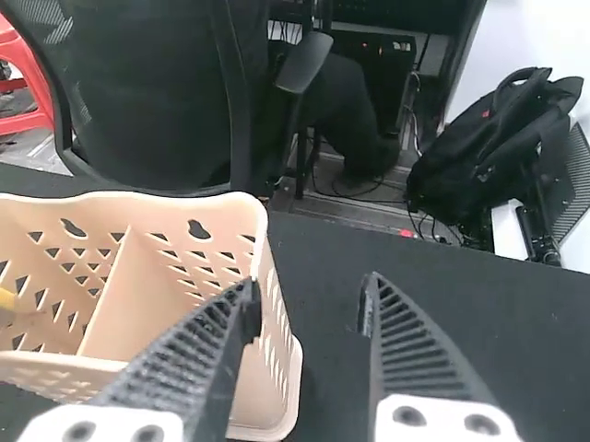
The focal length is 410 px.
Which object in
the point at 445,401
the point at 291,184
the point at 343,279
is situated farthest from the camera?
the point at 291,184

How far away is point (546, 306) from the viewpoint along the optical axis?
0.345 m

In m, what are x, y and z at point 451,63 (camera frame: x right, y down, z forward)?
(0.452, -0.490, 1.291)

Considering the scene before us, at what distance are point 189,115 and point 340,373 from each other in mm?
517

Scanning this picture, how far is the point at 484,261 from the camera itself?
371 millimetres

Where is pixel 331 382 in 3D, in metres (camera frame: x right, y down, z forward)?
(0.019, 0.115, 0.296)

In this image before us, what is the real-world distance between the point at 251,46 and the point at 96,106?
0.282 meters

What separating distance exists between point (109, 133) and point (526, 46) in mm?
945

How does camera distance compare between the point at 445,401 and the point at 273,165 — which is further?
the point at 273,165

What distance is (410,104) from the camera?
143.0 centimetres

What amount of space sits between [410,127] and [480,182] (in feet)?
1.869

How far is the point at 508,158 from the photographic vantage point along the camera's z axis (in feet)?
2.748

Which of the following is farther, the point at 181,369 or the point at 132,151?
the point at 132,151

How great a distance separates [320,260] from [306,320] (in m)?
0.059

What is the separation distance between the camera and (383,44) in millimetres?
1163

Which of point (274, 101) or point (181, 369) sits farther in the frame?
point (274, 101)

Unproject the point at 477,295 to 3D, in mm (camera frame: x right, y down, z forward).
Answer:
(144, 62, 348)

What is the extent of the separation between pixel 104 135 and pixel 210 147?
0.624 feet

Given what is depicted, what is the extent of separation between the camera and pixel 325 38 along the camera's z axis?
838mm

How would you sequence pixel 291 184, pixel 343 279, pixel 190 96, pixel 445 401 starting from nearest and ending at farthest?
pixel 445 401 → pixel 343 279 → pixel 190 96 → pixel 291 184

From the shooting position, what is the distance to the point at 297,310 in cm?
33.1

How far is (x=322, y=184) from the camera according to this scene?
1227 millimetres

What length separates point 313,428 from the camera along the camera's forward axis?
27.6cm
